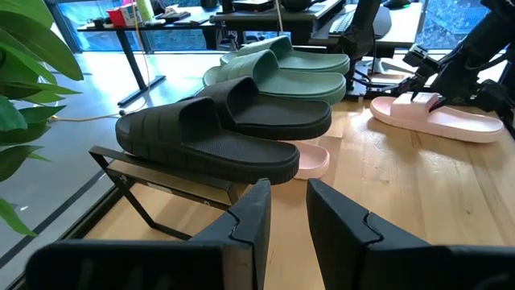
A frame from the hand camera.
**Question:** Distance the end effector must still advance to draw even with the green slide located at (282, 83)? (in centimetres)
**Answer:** 35.6 centimetres ahead.

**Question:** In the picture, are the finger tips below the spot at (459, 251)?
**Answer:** No.

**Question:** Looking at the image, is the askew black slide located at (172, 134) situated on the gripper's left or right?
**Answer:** I'm going with left.

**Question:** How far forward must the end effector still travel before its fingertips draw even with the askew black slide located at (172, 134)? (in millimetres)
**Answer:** About 165 millimetres, forward only.

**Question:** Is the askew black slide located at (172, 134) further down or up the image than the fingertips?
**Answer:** In the image, the askew black slide located at (172, 134) appears further up.

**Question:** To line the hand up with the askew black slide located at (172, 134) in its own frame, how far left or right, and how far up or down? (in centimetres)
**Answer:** Go 10.2 centimetres to the left and 2.4 centimetres down.

